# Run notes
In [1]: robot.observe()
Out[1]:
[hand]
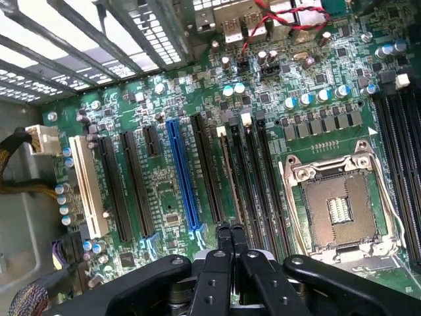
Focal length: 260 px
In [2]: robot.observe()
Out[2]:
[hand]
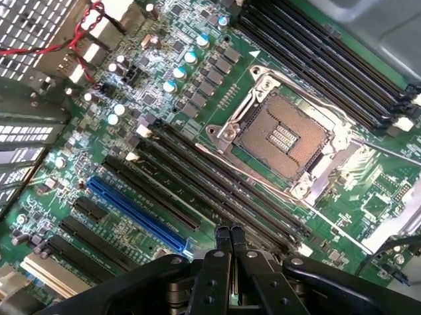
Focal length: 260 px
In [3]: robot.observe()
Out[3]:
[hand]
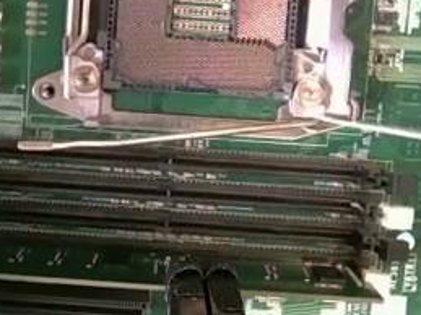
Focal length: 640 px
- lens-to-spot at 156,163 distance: 201 millimetres
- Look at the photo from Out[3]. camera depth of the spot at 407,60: 204 millimetres
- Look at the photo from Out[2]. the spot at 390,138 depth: 199 millimetres
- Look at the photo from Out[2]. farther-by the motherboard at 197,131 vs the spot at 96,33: 31 millimetres
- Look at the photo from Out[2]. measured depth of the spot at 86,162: 207 millimetres
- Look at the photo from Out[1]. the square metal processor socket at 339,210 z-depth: 204 millimetres
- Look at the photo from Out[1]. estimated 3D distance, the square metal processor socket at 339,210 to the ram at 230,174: 91 millimetres
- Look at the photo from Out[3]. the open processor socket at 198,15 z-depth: 197 millimetres
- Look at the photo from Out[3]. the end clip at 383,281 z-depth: 200 millimetres
